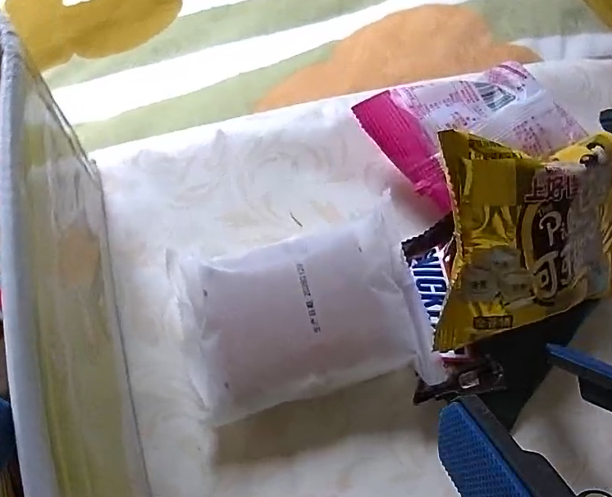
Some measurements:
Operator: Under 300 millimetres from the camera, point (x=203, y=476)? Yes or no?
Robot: yes
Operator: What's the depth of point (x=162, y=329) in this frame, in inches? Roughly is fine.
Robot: 9 inches
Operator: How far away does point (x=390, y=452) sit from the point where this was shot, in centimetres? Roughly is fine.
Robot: 21 centimetres
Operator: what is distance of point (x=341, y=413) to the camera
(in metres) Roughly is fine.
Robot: 0.21 metres
